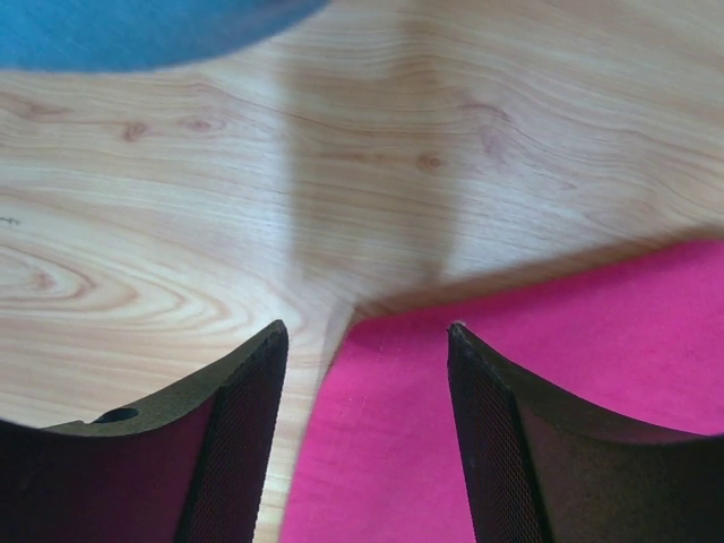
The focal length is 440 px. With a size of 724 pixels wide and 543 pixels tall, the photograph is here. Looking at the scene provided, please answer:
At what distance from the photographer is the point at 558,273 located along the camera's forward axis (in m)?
0.16

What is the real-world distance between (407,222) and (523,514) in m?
0.10

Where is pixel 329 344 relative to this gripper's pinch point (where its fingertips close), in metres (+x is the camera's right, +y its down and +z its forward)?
(-0.015, 0.008, 0.032)

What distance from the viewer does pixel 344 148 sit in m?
0.14

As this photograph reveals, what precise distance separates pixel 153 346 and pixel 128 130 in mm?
90

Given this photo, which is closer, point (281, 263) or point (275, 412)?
point (275, 412)

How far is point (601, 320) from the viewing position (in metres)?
0.17

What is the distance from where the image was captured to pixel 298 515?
24.0 centimetres

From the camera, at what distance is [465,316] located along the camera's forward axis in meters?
0.17

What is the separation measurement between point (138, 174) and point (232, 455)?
0.11 m

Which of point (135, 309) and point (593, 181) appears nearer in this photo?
point (593, 181)

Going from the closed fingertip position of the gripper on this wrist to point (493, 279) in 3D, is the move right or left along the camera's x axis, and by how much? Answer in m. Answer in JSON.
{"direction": "right", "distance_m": 0.047}

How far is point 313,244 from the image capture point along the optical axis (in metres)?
0.16

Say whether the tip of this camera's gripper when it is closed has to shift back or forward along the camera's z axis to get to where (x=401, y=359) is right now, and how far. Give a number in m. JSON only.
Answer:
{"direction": "forward", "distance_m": 0.033}

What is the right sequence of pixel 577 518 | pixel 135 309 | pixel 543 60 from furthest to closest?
pixel 135 309 → pixel 543 60 → pixel 577 518

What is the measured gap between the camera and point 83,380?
0.20m

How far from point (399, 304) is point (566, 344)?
0.225 feet

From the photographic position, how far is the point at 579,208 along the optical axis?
5.82 inches

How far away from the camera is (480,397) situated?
0.10 meters

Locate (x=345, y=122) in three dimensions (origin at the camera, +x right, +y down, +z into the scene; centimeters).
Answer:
(-0.8, -4.8, 13.8)

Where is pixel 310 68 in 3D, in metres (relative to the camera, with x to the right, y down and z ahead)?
(-0.018, -0.061, 0.131)

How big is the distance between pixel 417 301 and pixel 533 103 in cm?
7.8

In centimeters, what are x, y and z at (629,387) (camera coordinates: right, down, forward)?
(10.9, 4.7, 18.4)

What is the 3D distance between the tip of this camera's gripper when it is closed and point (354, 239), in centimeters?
3.4

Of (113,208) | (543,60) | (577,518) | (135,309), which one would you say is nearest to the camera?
(577,518)

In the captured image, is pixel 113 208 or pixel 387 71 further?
pixel 113 208
